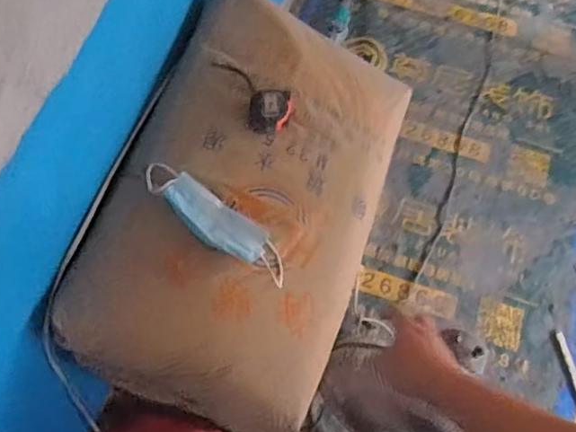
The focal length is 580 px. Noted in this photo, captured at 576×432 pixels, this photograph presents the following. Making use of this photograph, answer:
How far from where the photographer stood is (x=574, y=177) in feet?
5.557

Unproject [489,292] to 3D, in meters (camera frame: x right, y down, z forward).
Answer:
(0.537, 0.204, 1.557)

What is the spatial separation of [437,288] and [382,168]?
0.680 meters

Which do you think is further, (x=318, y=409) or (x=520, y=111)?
(x=520, y=111)

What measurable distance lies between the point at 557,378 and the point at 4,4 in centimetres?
143.8

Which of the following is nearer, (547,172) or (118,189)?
(118,189)

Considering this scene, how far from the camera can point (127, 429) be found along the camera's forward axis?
4.012 feet

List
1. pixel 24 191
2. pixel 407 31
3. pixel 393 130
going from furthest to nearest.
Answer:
1. pixel 407 31
2. pixel 393 130
3. pixel 24 191

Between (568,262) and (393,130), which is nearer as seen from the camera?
(393,130)

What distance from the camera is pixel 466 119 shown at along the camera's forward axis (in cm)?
176.5

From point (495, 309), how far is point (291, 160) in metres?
0.892

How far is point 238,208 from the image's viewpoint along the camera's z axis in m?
0.864

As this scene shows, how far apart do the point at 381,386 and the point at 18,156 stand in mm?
716

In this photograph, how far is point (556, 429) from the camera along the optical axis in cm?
43.6

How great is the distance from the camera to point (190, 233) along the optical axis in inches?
32.48

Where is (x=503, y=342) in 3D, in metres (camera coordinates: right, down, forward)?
(0.554, 0.325, 1.500)

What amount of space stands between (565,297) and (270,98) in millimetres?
1082

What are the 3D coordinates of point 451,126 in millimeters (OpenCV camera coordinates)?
(484, -266, 1722)

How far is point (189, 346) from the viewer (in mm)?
797

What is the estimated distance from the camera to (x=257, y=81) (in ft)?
3.092

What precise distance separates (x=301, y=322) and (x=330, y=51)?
46.6 centimetres

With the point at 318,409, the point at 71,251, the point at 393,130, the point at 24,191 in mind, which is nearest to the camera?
the point at 24,191

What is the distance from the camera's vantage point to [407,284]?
1545 millimetres
